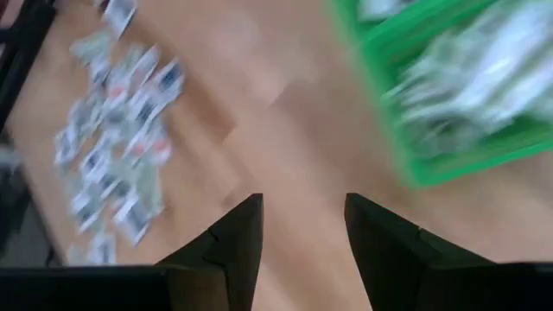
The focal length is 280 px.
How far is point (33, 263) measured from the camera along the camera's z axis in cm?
50.6

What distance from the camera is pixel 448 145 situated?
8.58 inches

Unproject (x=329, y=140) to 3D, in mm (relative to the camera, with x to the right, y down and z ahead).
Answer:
(47, -14, 268)

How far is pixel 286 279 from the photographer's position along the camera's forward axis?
28.3 centimetres

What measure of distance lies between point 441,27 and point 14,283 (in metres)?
0.252

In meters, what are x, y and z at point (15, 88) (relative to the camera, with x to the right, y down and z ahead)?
(-0.532, -0.132, 0.554)

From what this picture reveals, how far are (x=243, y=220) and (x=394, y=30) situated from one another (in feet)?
0.592

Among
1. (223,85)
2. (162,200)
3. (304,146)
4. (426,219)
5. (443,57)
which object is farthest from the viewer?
(162,200)

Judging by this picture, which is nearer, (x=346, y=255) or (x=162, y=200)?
(x=346, y=255)

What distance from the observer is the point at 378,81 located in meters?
0.204

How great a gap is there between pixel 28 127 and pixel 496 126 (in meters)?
0.731

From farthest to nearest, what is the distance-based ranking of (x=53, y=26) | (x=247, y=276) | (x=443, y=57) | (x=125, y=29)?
1. (x=53, y=26)
2. (x=125, y=29)
3. (x=443, y=57)
4. (x=247, y=276)

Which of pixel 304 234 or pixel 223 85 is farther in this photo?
pixel 223 85

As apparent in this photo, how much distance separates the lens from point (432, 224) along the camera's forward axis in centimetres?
22.7

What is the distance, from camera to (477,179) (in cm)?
21.4

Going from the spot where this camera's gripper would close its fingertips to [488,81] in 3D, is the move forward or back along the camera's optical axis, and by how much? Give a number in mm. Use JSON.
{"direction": "forward", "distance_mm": 66}

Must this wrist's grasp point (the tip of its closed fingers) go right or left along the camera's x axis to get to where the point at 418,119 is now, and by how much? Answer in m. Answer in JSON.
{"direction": "right", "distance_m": 0.093}

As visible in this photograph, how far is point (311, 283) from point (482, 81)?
0.220 m

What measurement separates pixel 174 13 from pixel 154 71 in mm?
81

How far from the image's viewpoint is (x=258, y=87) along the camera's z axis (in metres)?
0.306

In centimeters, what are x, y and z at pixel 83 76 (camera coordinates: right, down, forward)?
(-32.8, -13.0, 45.9)

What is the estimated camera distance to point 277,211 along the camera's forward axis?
290 millimetres

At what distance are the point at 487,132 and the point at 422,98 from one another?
0.165 feet

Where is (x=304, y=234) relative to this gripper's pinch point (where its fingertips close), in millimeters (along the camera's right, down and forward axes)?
(13, 61, 167)

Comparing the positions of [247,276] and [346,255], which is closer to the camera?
[247,276]

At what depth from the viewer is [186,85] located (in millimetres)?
355

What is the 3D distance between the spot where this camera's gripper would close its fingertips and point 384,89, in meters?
0.141
